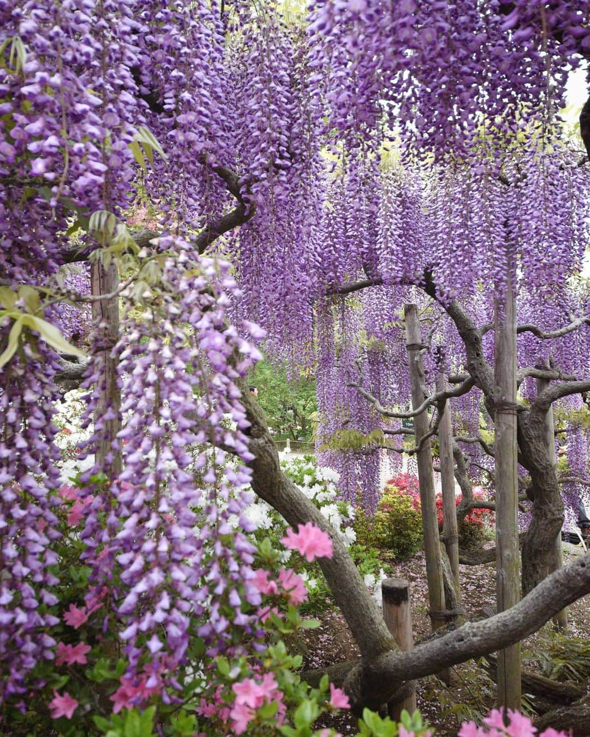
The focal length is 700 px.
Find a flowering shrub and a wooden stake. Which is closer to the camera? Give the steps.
Flowering shrub: pixel (329, 509), depth ≈ 390.3 cm
Wooden stake: pixel (506, 489), depth ≈ 344.1 cm
Compare the depths: 344.1 < 390.3
Answer: wooden stake
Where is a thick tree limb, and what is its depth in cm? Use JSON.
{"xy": [304, 513], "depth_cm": 271.6}
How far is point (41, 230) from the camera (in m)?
1.92
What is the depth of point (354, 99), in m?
2.12
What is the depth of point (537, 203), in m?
3.47
